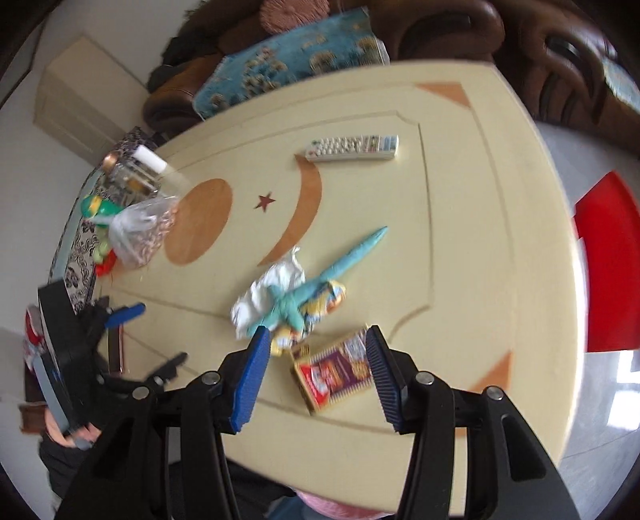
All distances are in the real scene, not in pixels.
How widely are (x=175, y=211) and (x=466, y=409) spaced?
0.589 m

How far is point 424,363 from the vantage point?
0.740 feet

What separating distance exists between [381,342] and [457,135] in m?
0.348

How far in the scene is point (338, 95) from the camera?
40.9 cm

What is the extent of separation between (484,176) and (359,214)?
0.604 feet

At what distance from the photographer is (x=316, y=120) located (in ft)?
1.326

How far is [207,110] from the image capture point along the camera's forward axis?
968 mm

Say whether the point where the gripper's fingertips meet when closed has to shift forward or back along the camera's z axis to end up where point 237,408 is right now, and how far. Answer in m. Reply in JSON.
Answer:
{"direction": "back", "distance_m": 0.061}

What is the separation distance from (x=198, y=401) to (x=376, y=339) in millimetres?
77

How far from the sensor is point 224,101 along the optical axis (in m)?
0.907

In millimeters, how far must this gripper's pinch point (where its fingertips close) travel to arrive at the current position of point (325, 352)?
127

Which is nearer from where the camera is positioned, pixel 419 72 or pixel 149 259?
pixel 419 72

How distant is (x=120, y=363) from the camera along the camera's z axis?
42.0 cm

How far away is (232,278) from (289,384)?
0.179m

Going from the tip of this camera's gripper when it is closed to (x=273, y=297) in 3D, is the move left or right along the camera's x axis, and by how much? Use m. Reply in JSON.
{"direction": "left", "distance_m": 0.051}

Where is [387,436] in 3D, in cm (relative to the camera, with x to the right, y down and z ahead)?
(7.6, 17.9, 21.3)

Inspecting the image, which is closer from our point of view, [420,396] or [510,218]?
[420,396]

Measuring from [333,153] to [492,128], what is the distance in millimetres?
264

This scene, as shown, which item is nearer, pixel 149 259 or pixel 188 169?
pixel 149 259

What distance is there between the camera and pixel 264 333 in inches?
4.36

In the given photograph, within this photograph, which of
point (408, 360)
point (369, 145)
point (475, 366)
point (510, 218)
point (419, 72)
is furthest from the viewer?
point (419, 72)

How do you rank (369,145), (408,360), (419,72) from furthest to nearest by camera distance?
(419,72)
(369,145)
(408,360)

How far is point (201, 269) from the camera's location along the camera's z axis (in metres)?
0.394

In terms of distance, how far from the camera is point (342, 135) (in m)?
0.364

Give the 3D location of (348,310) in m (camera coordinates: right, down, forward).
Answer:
(0.036, 0.046, 0.276)

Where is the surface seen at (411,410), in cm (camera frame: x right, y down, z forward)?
(3.1, 4.6, 6.7)

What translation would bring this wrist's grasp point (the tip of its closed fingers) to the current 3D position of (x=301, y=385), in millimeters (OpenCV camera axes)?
(-17, 86, 113)
